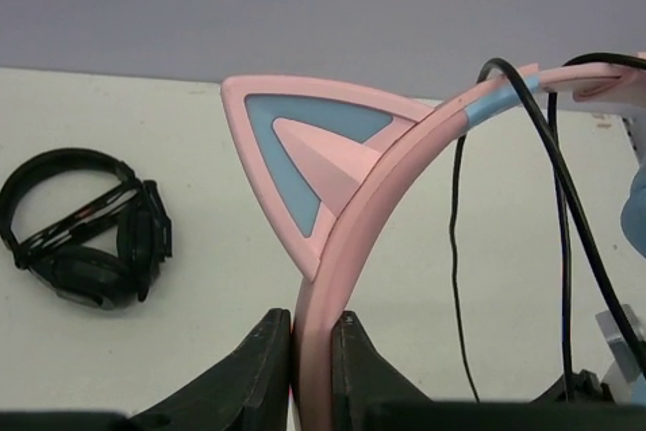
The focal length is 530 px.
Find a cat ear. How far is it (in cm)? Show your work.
Location: (308, 137)
Endpoints: (221, 88), (359, 185)
Size in pixels = sqrt((359 - 221)^2 + (185 - 88)^2) = 169 px
Physical size ≈ 4.2 cm
Distance from the camera = focal length * physical size / size in pixels = 530 * 4.2 / 169 = 13.2 cm
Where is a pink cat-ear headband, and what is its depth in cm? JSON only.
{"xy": [333, 153], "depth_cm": 13.4}
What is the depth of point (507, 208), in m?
0.774
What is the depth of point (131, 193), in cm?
59.9
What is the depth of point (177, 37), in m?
0.659
